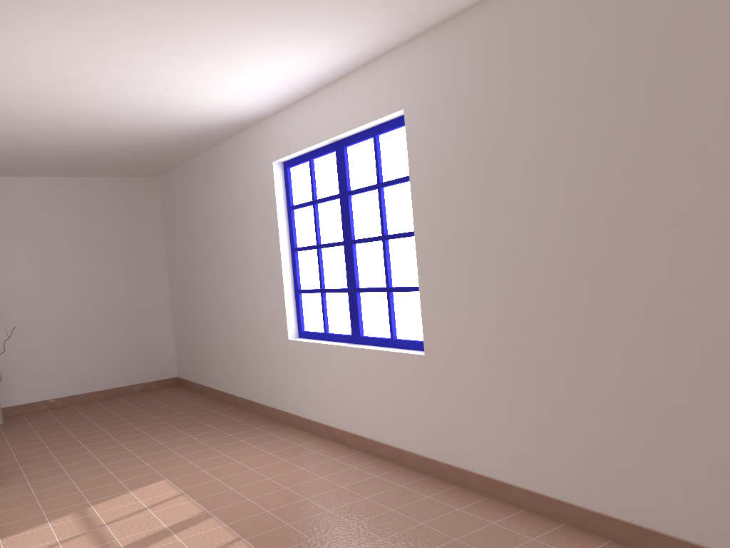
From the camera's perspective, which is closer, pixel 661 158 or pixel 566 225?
pixel 661 158

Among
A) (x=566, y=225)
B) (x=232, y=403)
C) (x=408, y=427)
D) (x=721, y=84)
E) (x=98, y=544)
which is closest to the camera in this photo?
(x=721, y=84)

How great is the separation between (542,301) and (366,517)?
4.56ft

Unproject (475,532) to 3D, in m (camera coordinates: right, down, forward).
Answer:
(0.51, 1.19, 2.90)

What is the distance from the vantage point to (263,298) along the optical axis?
543 cm

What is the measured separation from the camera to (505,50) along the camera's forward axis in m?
3.00

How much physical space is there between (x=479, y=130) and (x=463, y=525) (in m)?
1.92

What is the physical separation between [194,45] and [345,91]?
3.63 feet

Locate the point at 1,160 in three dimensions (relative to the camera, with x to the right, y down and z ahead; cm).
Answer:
(-334, -104, 580)

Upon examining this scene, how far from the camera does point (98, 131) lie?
5.04 m

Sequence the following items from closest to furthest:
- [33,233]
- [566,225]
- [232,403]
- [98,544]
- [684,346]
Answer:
[684,346] < [566,225] < [98,544] < [232,403] < [33,233]

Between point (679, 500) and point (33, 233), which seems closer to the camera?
point (679, 500)

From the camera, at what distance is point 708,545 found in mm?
2383

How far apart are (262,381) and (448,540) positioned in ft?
9.93

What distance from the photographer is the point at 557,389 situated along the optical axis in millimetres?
2906

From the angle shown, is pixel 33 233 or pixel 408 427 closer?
pixel 408 427

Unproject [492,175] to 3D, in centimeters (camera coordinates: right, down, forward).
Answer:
(63, -49, 313)

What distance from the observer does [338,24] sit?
322cm

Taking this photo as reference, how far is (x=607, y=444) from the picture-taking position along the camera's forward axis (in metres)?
2.71

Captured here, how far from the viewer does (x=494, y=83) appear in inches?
121

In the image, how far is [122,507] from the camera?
11.9 ft

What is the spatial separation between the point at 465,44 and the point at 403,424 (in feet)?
7.30

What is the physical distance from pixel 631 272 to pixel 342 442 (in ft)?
8.57
